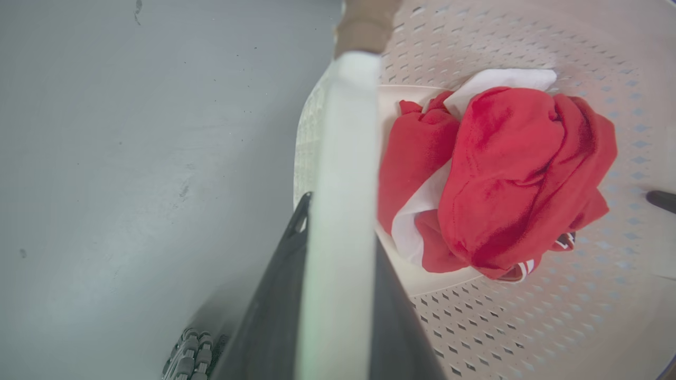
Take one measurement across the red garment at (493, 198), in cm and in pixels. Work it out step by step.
Real size ~ 14.0 cm
Edge pixels: (485, 274), (507, 88)
Size in the image = sqrt((507 - 485)**2 + (274 - 88)**2) = 187 px
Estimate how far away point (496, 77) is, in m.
0.210
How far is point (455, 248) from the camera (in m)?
0.202
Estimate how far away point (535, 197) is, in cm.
18.3
